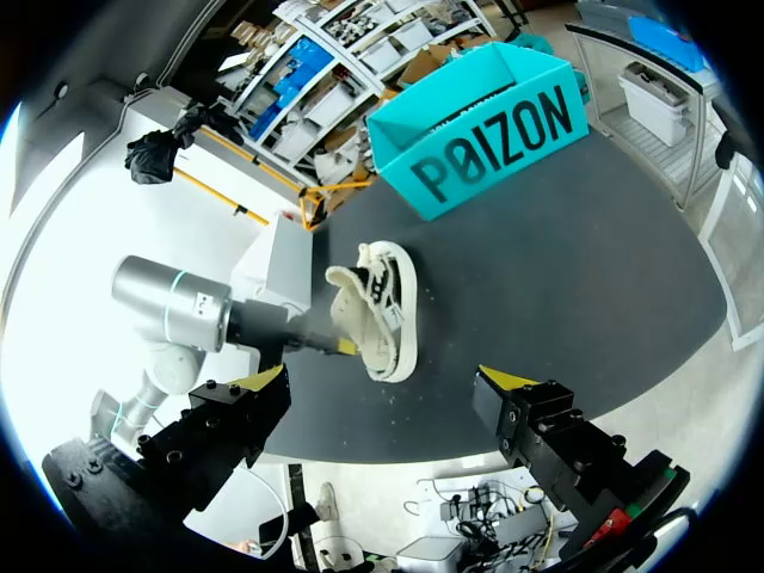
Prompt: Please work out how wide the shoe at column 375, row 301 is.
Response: Around 0.142 meters, I'd say.

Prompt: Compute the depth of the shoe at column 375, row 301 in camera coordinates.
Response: About 0.363 meters.

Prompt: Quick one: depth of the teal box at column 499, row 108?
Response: The camera is 0.282 meters from the teal box at column 499, row 108.

